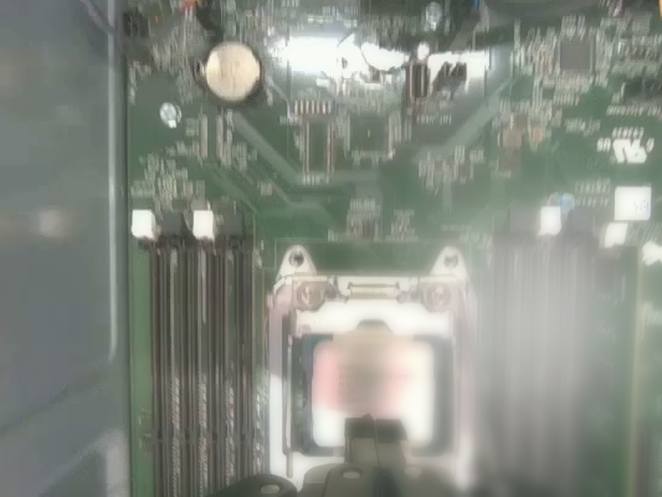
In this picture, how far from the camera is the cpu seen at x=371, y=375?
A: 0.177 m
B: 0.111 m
A

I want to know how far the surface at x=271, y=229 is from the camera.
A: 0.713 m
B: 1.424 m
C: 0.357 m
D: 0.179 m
D

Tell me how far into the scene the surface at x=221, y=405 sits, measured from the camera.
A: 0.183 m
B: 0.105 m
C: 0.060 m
A

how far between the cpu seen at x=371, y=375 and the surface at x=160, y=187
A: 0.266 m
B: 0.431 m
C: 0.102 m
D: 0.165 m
C

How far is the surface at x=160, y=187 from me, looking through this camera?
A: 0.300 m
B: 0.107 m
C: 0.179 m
C

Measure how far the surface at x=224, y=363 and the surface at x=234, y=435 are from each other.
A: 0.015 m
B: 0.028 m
B

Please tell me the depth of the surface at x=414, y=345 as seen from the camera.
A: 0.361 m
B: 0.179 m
B

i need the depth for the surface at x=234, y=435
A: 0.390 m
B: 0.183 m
B

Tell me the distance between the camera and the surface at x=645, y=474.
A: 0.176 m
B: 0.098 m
A

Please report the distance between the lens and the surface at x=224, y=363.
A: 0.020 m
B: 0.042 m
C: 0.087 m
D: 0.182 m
D

